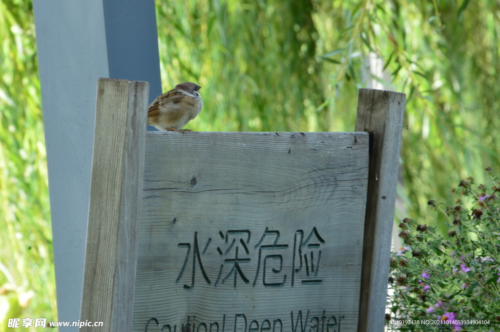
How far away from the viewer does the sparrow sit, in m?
1.39
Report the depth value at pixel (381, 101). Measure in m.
1.45
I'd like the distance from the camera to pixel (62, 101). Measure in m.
1.52
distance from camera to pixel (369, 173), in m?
1.44
